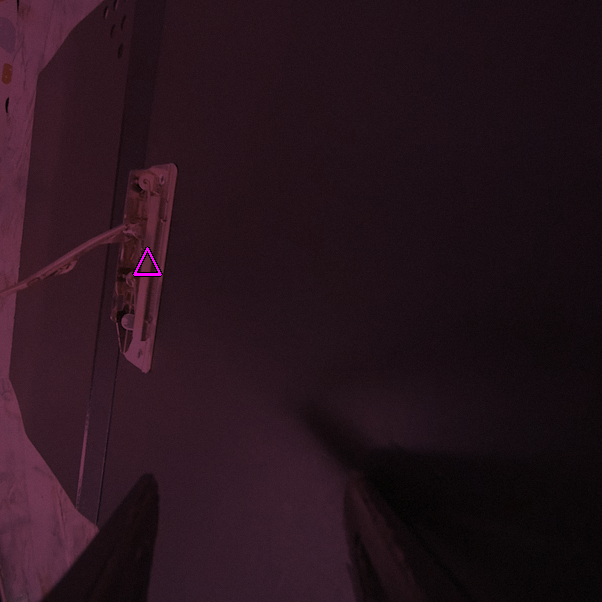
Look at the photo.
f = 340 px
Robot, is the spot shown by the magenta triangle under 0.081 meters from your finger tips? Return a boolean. false
